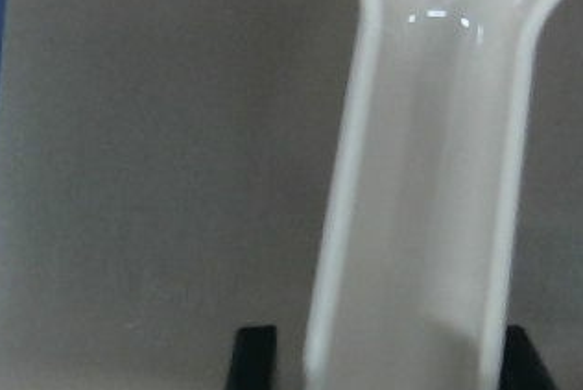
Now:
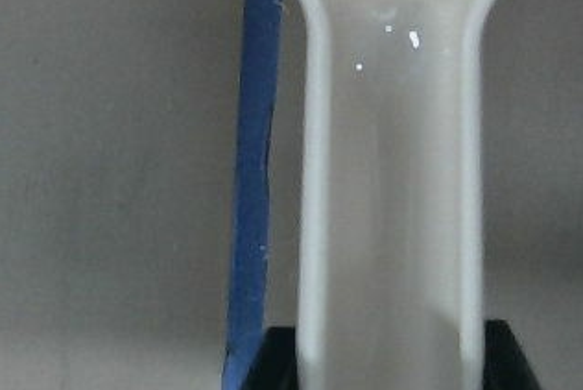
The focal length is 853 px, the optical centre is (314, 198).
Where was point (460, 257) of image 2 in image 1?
moved
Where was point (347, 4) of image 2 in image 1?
moved
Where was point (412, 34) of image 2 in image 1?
moved
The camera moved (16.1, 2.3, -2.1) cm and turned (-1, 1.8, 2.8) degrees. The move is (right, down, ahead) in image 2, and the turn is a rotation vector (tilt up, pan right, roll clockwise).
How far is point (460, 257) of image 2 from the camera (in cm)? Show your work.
In image 1: it moved, so can't triangulate
Depth by eye ≈ 14.5 cm
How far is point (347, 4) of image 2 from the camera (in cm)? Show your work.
In image 1: it moved, so can't triangulate
Depth by eye ≈ 16.2 cm
